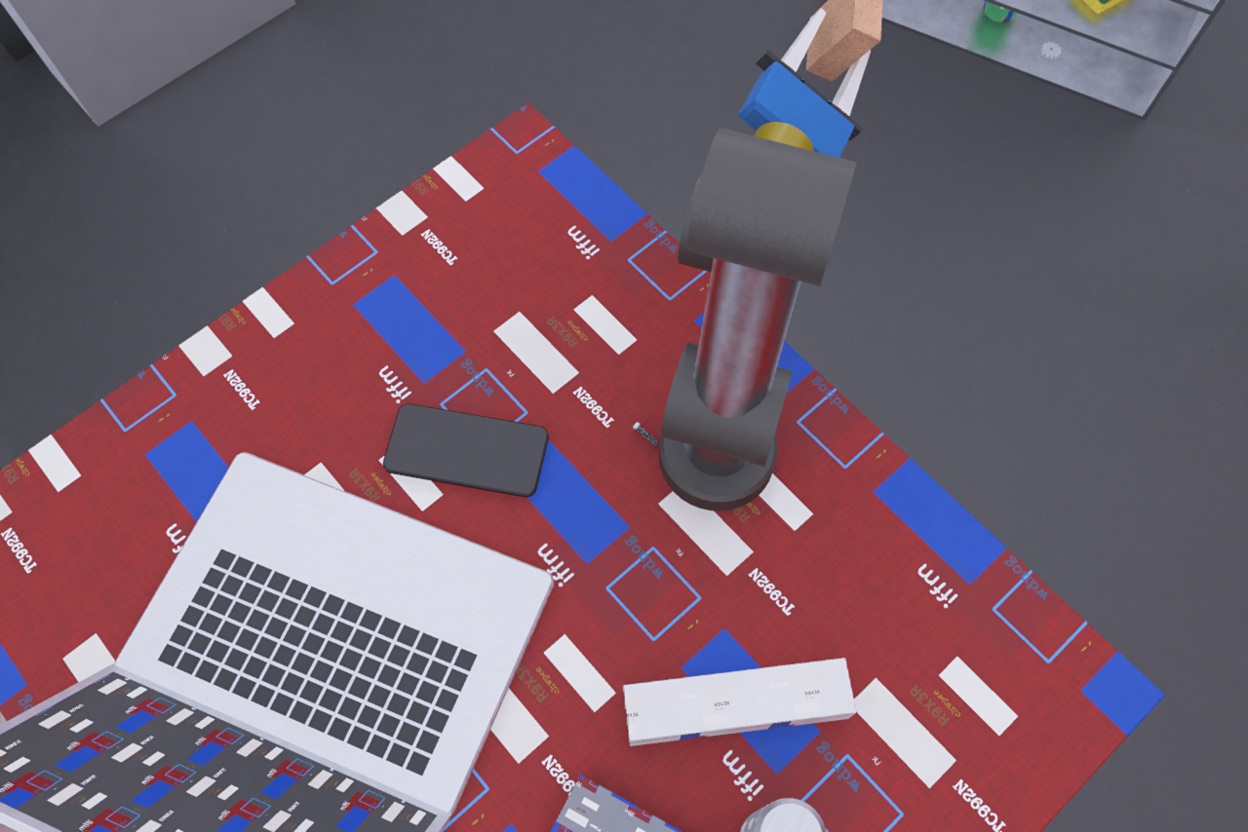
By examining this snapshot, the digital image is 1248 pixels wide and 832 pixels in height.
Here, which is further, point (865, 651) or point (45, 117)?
point (45, 117)

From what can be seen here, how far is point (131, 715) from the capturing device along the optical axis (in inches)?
35.06

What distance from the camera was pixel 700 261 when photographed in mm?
945

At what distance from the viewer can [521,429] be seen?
104.4cm

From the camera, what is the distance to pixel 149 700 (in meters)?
0.918

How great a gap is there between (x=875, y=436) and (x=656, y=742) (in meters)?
0.361

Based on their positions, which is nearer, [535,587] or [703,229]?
[703,229]

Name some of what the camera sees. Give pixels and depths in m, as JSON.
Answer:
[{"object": "phone", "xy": [466, 450], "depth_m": 1.035}]

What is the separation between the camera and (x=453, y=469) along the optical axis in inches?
40.47

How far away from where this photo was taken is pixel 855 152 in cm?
213.8

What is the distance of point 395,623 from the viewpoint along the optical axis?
37.96 inches

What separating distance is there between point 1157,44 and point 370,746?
1.951m

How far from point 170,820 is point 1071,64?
7.084 feet

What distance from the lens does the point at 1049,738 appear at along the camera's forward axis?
0.931 m

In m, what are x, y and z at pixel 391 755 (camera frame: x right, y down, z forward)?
(-0.200, 0.292, 0.918)

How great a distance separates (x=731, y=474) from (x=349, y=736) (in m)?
0.411

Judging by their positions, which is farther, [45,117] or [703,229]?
[45,117]

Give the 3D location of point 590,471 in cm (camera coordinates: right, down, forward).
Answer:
(-3.3, 5.3, 103.5)
